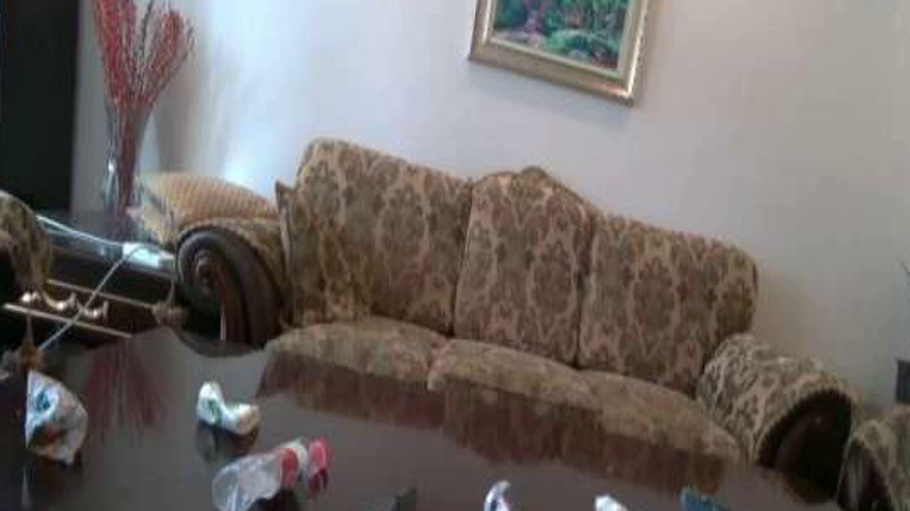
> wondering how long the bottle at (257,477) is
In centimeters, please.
19.4 centimetres.
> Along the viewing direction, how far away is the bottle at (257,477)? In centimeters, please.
73.9 centimetres.
